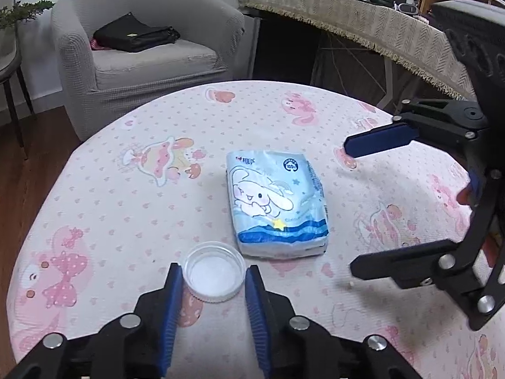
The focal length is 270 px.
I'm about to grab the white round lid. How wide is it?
1.3 inches
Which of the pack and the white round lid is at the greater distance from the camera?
the pack
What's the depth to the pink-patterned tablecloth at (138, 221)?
6.0 inches
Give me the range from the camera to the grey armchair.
32.4 inches
